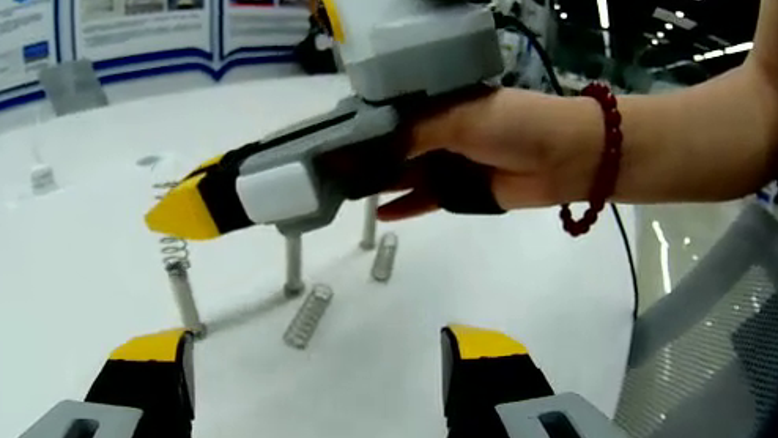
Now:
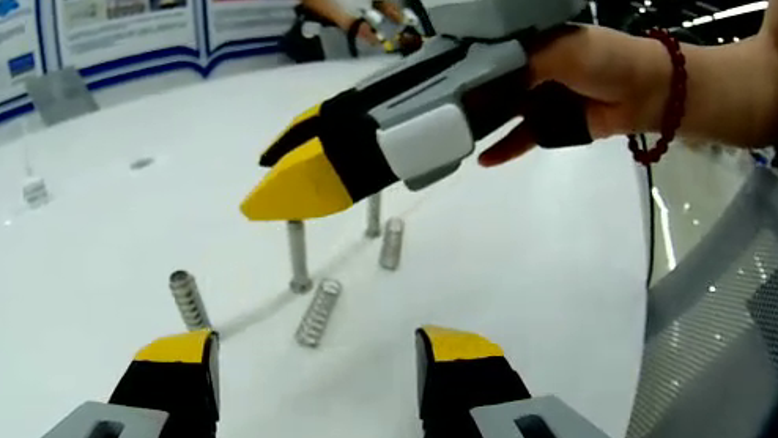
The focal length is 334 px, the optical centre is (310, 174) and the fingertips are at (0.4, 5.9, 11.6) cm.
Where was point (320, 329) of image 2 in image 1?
[309, 331]
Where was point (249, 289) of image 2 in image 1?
[244, 287]
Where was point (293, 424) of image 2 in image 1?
[277, 419]
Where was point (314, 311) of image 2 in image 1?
[303, 314]
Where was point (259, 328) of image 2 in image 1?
[248, 327]
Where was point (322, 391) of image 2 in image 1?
[311, 390]
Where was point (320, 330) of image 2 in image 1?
[309, 332]
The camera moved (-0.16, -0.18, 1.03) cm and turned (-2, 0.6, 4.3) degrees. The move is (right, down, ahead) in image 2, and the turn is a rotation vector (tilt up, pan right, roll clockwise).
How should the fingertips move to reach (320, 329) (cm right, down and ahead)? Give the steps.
Same point in image 1: (309, 331)
Lens distortion: too large to triangulate
Depth ~ 19.4 cm
Right of the camera ~ 0.7 cm
Down from the camera ~ 9.7 cm
Offset = (right, down, depth) - fingertips = (0.7, 9.7, 19.4) - (0.4, 5.9, 11.6) = (0.3, 3.8, 7.8) cm
Would the fingertips close on that exact spot? no
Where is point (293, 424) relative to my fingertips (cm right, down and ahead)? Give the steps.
Same point in image 1: (277, 419)
Lens distortion: large, but it mostly cancels out here
With the camera's turn undone = (277, 419) rotated by (2, -0.6, -4.3) degrees = (292, 404)
Disparity in y = 404 - 424 = -20 px
Pixels from centre = 404 - 174 = 230 px
Depth = (focal length * move down - pixels from centre * move ahead) / disparity = (334 * (-0.18) - 230 * 1.03) / (-20) = (-60.12 - 236.9) / (-20) = -297.02 / (-20) = 14.9 cm
Right of the camera ~ -0.9 cm
Down from the camera ~ 14.0 cm
Offset = (right, down, depth) - fingertips = (-0.9, 14.0, 14.9) - (0.4, 5.9, 11.6) = (-1.3, 8.1, 3.3) cm
Would the fingertips close on that exact spot? no
